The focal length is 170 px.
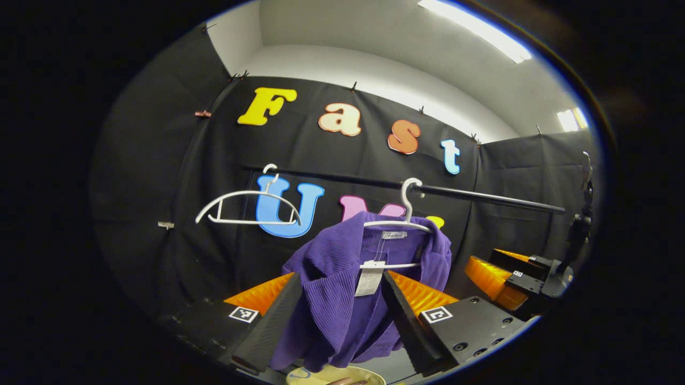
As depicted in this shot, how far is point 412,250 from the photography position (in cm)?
30.3

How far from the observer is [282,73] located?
4.086 feet

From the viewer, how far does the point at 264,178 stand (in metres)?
0.747

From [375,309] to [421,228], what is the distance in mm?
213

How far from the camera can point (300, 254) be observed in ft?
0.795

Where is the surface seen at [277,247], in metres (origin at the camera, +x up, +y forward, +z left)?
(-0.287, 0.744, 0.307)

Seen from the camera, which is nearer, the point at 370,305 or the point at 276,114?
the point at 370,305

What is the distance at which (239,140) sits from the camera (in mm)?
740

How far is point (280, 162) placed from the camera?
75.5 centimetres

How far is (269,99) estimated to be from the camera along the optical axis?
78.9 centimetres

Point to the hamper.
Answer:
[334, 377]

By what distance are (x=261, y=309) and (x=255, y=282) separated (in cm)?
87.5

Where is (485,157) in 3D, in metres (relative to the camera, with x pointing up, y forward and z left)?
(0.314, 0.917, -1.071)

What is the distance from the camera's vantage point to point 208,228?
0.680 metres

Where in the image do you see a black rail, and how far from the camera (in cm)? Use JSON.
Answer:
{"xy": [481, 197], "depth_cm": 23.2}

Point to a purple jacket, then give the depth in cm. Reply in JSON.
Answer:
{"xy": [342, 299], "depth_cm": 19.4}

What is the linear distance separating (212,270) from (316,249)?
2.880 feet

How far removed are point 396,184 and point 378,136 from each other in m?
0.659

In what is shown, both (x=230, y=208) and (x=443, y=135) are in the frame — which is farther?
(x=443, y=135)

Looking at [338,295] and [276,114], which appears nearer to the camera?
[338,295]

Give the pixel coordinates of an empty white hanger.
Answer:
(245,206)
